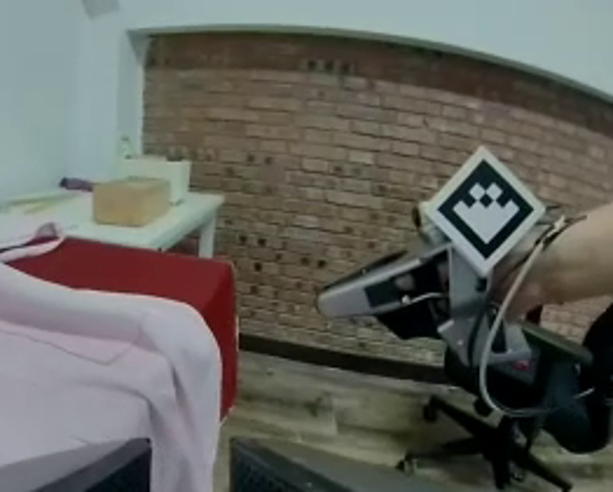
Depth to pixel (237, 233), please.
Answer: 1.509 m
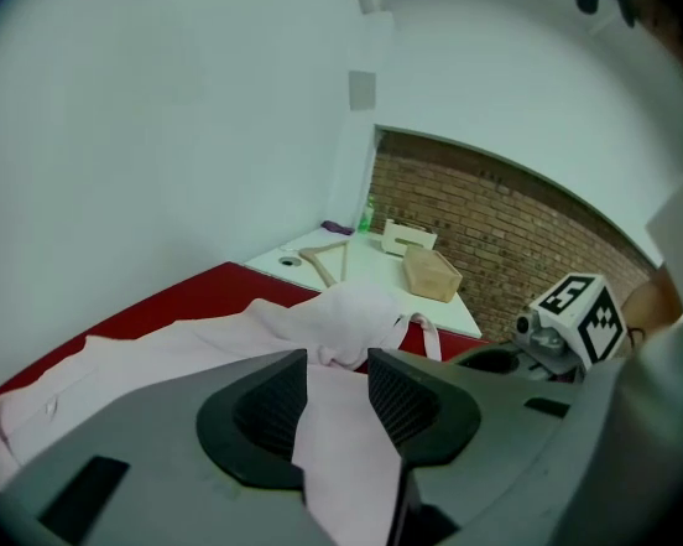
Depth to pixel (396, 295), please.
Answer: 0.459 m
